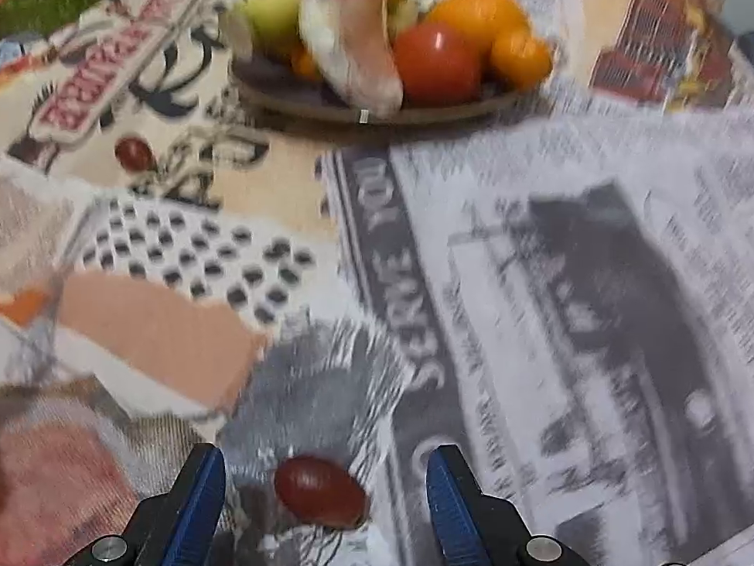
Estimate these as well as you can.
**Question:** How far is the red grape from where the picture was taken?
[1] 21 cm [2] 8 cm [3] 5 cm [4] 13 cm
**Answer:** 4

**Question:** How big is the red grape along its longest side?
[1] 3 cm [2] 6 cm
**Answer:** 1

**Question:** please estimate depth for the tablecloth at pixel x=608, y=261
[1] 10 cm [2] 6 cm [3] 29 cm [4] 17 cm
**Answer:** 4

